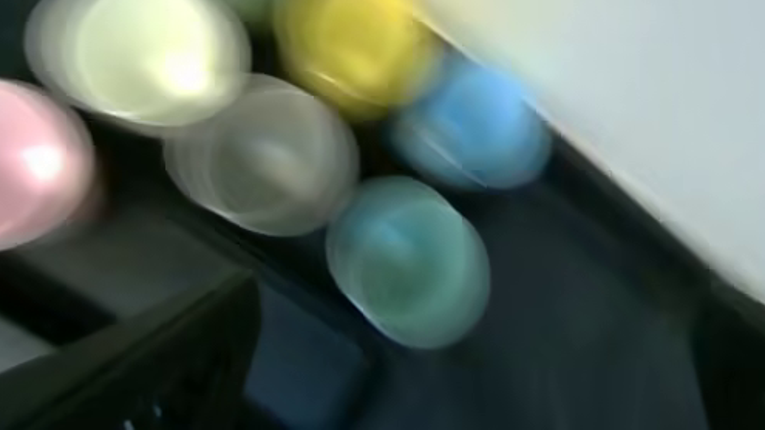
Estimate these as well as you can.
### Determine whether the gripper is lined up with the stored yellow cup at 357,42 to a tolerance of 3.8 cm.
no

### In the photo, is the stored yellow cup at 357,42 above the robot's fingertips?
yes

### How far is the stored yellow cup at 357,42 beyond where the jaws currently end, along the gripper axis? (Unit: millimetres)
217 mm

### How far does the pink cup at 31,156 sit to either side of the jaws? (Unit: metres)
0.20 m to the left

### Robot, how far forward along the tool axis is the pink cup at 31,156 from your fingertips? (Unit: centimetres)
11 cm

